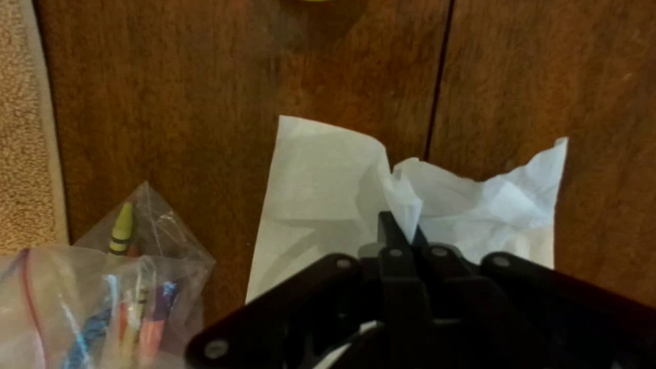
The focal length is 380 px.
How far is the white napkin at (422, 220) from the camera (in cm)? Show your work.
Real size: about 14.6 cm
Opposite edges: (263, 208), (552, 231)
Size in the image = sqrt((552 - 263)^2 + (231 - 208)^2) = 290 px
Depth = focal length * real size / size in the image = 380 * 14.6 / 290 = 19.1 cm
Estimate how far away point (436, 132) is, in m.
0.179
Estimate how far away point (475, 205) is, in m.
0.181
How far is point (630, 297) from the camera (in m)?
0.208
